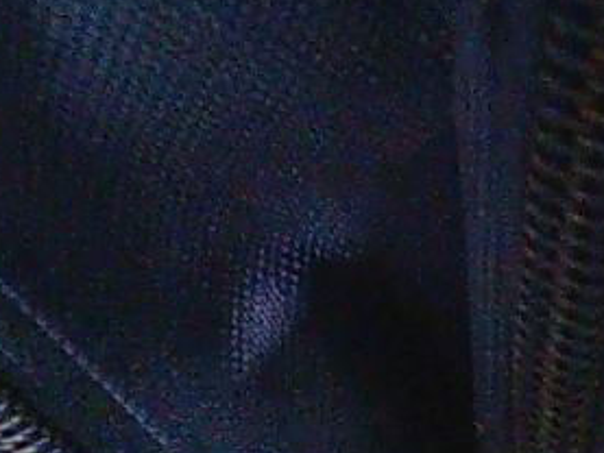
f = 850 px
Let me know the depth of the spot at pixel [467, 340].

Depth: 80mm.

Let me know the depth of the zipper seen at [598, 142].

Depth: 60mm.

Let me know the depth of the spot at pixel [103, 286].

Depth: 77mm.

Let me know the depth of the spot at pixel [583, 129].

Depth: 60mm.

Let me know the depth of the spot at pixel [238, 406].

Depth: 80mm.

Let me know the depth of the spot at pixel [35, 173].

Depth: 73mm.

